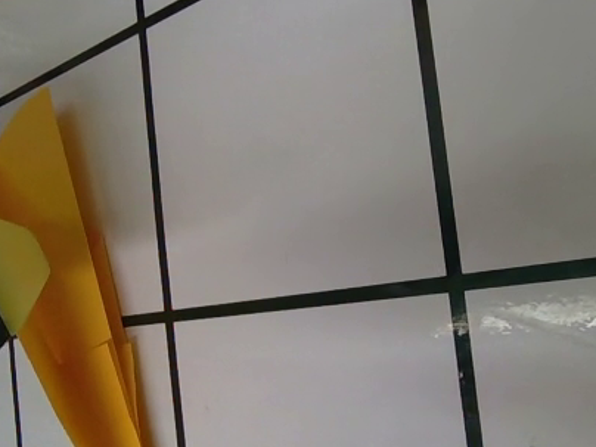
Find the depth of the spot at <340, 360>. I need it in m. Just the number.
0.154

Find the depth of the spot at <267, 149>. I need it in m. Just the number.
0.173

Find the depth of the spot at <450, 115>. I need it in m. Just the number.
0.140

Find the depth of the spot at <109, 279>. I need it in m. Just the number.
0.209

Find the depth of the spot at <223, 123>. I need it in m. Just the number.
0.183

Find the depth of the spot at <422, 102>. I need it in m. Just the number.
0.145

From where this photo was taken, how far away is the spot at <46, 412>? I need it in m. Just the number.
0.233

